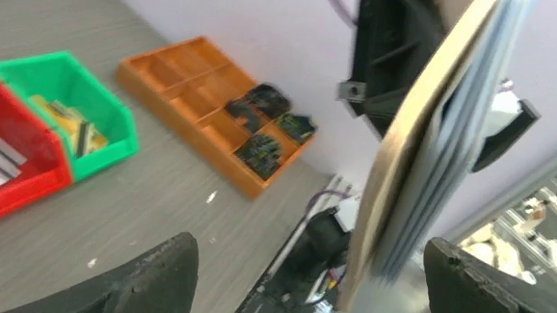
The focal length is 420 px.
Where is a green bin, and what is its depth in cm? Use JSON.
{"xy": [50, 75], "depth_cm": 62.6}
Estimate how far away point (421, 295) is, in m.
0.91
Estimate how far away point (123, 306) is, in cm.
9.0
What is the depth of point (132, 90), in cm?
76.1
